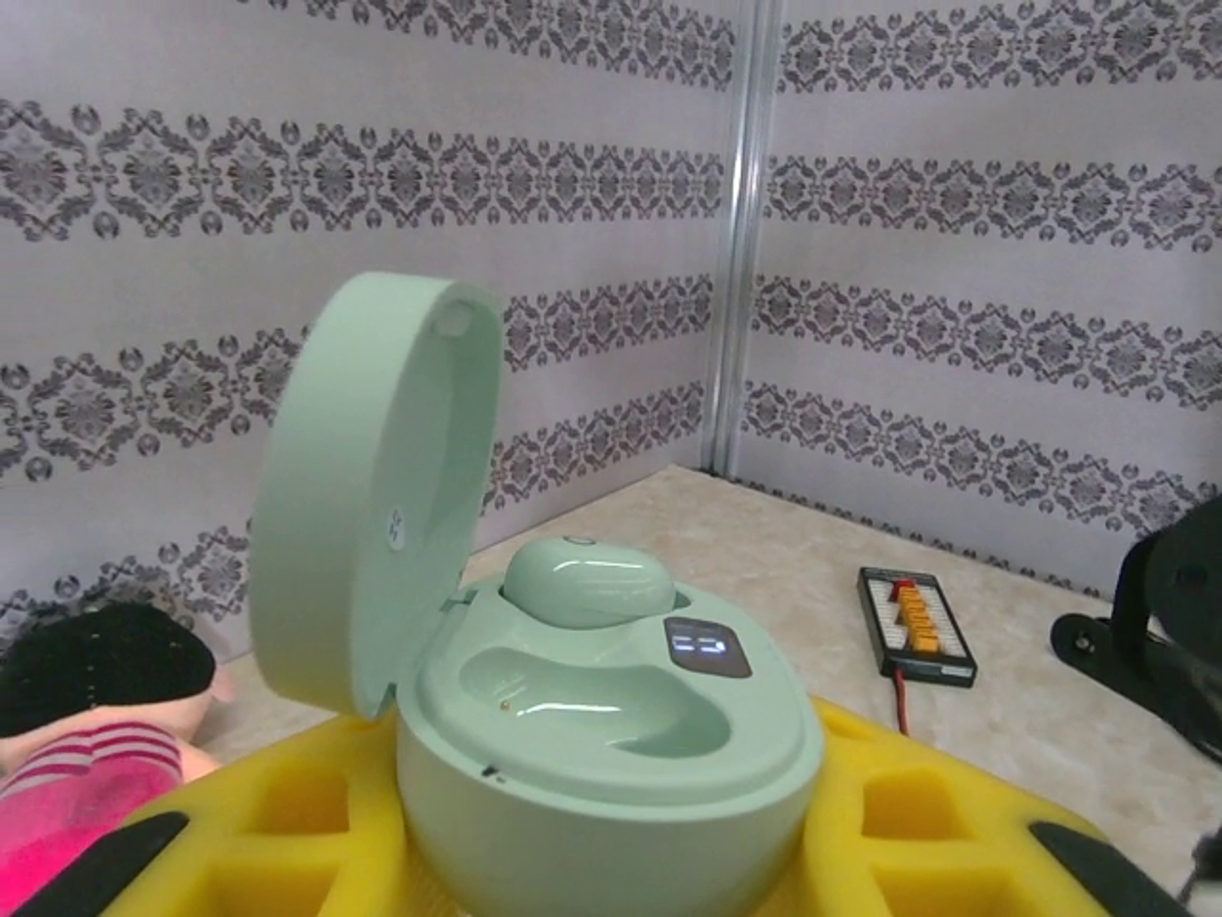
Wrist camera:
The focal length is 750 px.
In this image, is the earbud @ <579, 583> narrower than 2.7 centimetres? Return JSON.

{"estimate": true}

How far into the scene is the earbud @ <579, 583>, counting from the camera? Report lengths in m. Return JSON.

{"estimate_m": 0.087}

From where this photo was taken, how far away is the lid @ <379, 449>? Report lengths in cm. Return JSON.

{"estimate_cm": 5.2}

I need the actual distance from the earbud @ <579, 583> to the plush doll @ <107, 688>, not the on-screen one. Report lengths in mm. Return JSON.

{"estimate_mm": 433}

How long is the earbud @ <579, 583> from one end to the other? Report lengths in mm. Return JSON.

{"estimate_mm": 20}

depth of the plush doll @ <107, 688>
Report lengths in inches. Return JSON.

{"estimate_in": 16.1}

